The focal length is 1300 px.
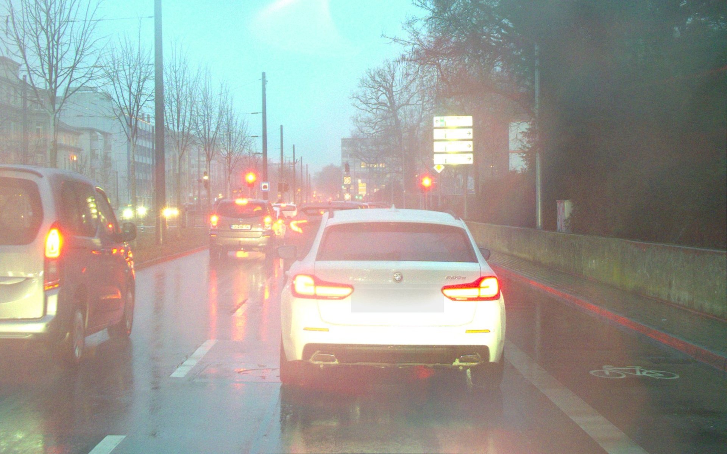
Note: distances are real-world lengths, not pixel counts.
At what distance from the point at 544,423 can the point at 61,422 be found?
385 centimetres

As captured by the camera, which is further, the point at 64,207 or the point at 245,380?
the point at 64,207

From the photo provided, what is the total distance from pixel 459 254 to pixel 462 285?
0.23 metres

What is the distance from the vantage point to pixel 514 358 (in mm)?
9827

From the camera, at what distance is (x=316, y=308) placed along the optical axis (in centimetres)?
984

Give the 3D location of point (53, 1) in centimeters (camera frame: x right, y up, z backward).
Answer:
(-635, 452, -2676)

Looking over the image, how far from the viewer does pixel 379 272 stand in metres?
9.79

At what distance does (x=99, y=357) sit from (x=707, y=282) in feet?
29.9

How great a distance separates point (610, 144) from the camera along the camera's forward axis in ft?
94.2

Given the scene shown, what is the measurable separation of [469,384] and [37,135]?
13.1 feet

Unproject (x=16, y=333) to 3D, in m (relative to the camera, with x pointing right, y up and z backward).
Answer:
(-2.77, -0.89, -10.42)

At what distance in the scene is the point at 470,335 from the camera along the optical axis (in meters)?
9.79

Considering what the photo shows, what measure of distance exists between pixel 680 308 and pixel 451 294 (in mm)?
9270

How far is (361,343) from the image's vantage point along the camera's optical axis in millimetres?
9740

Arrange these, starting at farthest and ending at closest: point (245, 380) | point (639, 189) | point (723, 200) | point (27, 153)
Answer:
point (639, 189)
point (723, 200)
point (27, 153)
point (245, 380)

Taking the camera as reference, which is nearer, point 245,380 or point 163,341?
point 245,380

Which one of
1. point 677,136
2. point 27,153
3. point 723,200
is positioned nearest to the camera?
point 27,153

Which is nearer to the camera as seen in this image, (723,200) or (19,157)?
(19,157)

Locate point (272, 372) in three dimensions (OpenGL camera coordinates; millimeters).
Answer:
(-659, -1117, -9705)

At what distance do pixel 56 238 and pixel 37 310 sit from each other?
0.59 metres

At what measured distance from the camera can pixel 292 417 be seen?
9.74 meters

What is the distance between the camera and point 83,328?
10497 mm

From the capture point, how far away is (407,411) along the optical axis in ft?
31.7
